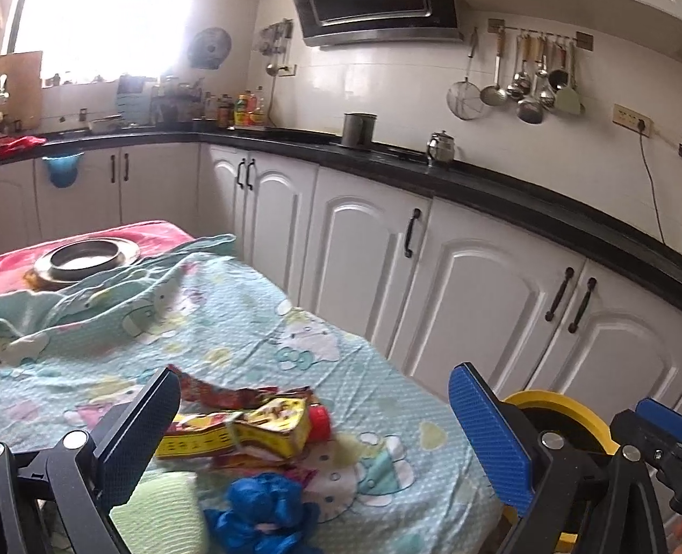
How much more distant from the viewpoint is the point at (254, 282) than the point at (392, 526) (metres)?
Approximately 0.301 m
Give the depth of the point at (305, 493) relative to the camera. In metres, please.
Approximately 0.213 m
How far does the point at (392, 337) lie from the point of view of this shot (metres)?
Approximately 0.953 m
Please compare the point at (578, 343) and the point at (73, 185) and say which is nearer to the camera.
The point at (578, 343)
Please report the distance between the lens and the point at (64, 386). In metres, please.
Approximately 0.223 m
